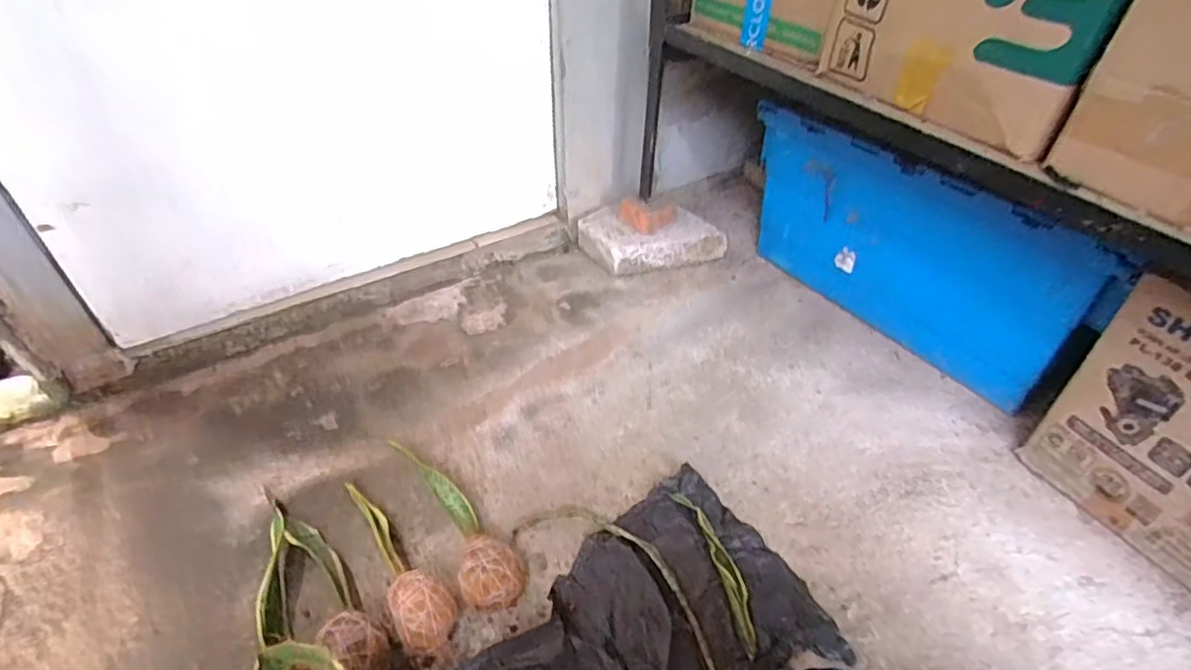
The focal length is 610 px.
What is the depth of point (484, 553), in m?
0.734
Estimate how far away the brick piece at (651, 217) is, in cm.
121.5
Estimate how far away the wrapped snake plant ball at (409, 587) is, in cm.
73.8
